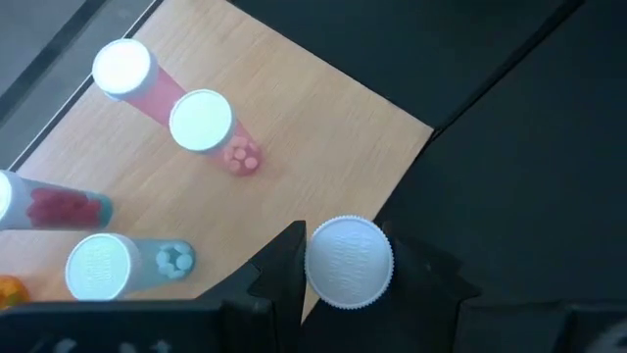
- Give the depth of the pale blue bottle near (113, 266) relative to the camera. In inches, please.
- Around 4.7in
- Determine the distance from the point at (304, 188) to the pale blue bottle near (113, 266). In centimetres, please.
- Around 9.8cm
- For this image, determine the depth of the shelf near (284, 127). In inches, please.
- Around 7.5in
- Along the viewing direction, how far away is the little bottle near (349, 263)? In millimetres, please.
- Around 91mm
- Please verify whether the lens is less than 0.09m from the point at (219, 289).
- Yes
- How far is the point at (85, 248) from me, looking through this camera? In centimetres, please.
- Around 12.0cm
